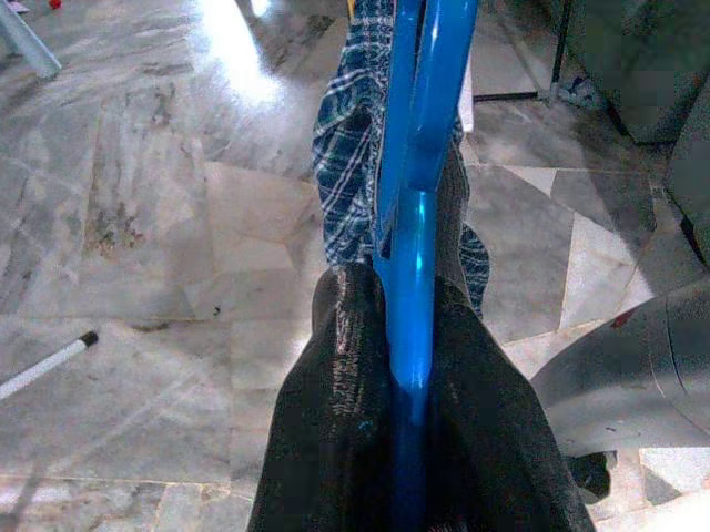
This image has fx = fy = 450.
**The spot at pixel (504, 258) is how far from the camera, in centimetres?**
approx. 98.2 cm

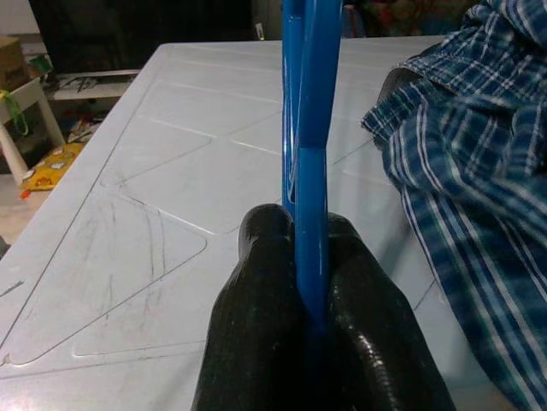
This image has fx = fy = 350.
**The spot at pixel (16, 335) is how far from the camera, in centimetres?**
approx. 16.7 cm

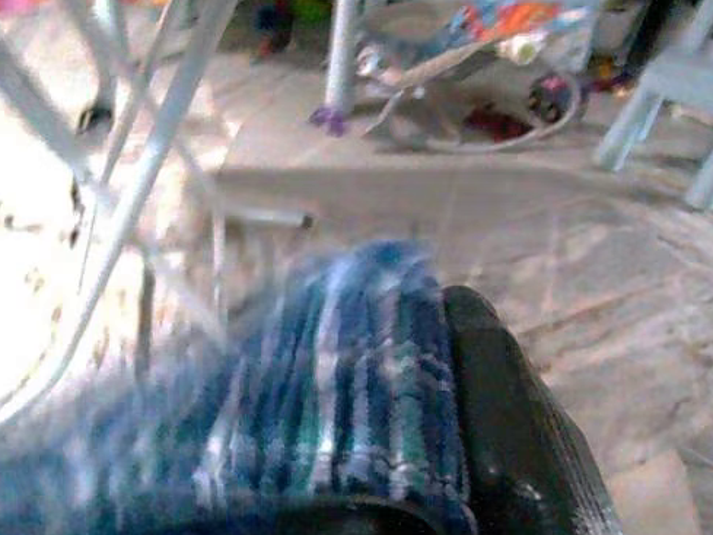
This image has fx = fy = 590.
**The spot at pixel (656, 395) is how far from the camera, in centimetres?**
approx. 103.9 cm

